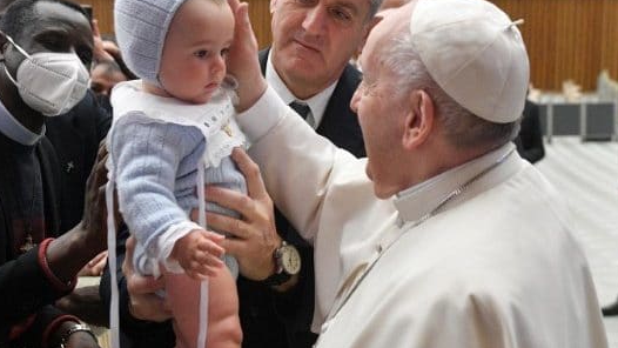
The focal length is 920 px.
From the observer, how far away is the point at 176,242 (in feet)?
6.17

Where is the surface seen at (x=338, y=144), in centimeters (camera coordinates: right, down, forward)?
(9, -9, 273)

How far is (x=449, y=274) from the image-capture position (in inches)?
68.8

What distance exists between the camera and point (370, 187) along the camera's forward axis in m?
2.35

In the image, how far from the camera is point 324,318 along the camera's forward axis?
7.78ft

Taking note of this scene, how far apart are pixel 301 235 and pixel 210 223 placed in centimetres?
41

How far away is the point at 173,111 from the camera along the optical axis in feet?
6.71

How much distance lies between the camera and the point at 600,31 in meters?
22.9

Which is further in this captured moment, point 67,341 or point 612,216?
point 612,216

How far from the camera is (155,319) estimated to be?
2158 mm

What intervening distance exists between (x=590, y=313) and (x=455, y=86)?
0.56 metres

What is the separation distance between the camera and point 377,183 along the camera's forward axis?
203cm

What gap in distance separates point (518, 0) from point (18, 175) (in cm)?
2150

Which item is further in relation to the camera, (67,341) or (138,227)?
(67,341)

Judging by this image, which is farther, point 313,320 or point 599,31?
point 599,31

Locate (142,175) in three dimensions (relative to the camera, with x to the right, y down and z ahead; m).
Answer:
(-0.35, 0.00, 1.96)

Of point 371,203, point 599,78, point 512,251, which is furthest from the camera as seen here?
point 599,78

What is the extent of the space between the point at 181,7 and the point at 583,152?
1648cm

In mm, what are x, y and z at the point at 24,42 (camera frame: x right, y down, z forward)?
(-905, -416, 2936)

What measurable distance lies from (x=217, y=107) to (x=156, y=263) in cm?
40

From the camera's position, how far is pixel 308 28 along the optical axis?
260cm

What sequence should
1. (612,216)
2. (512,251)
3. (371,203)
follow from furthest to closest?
1. (612,216)
2. (371,203)
3. (512,251)

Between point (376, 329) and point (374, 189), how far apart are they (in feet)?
1.41
